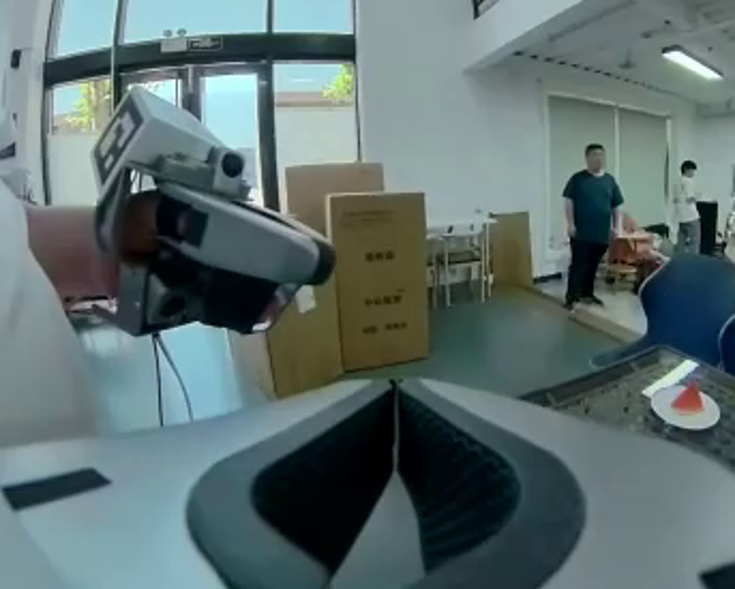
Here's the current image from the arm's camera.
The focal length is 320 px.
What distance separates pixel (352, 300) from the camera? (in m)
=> Approximately 1.89 metres.
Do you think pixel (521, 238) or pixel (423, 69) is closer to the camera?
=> Pixel (423, 69).
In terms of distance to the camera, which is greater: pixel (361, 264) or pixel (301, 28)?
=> Pixel (301, 28).
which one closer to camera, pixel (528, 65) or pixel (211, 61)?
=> Pixel (211, 61).
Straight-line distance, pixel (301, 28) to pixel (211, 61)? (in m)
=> Approximately 0.99 metres.
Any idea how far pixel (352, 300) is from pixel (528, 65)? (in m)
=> Approximately 3.58 metres.
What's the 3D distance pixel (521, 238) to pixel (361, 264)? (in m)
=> Approximately 2.58 metres.
